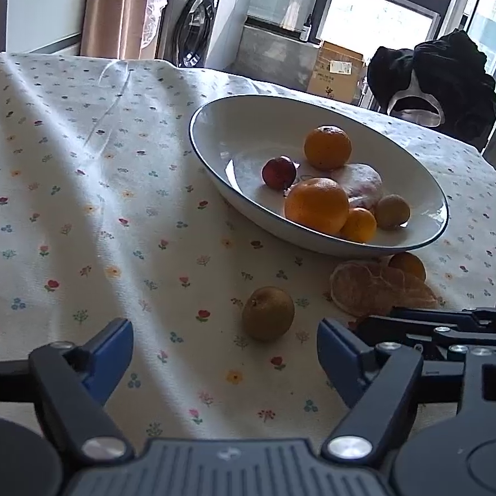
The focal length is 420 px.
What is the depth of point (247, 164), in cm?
32.8
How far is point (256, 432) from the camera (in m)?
0.167
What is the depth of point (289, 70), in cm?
273.7
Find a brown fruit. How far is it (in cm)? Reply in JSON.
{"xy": [269, 314], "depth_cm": 19.9}
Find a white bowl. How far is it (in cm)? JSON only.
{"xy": [249, 120], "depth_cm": 35.5}
